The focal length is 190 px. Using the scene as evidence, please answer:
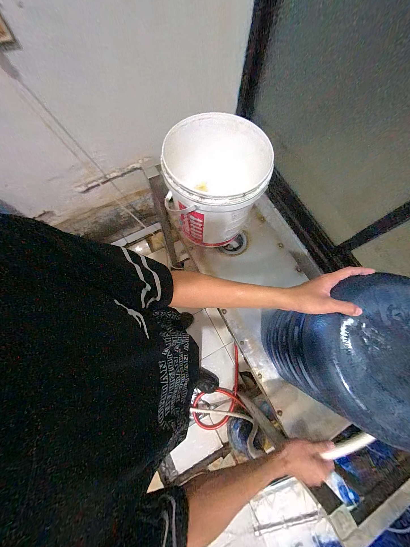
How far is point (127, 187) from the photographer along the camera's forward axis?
1116 millimetres

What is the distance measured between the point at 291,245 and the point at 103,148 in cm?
93.9

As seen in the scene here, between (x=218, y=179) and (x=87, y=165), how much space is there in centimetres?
63.0

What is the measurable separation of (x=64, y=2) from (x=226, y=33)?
1.256 feet

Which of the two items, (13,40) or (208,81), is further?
(208,81)

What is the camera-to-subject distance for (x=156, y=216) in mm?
1404

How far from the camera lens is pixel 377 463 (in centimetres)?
45.0

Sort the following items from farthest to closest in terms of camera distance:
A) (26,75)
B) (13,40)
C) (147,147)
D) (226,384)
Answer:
1. (226,384)
2. (147,147)
3. (26,75)
4. (13,40)

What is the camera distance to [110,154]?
89.4 cm

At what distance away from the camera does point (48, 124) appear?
70.2cm

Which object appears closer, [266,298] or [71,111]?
[266,298]

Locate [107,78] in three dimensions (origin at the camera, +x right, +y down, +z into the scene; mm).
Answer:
(-301, -605, 586)

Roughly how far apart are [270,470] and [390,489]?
0.277 meters

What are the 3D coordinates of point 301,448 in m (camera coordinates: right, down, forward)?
(0.205, 0.371, 0.402)

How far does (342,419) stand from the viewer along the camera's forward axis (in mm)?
632

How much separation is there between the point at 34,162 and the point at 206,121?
75.2 centimetres

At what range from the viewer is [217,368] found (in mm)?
1284

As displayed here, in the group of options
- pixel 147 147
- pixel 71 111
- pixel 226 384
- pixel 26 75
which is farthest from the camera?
pixel 226 384

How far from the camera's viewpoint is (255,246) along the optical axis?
2.578 feet

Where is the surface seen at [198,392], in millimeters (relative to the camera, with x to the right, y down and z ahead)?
(-46, 782, 1248)

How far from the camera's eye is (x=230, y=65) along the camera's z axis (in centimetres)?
62.4

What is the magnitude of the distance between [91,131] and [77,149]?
11.0cm

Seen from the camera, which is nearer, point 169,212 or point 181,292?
point 181,292
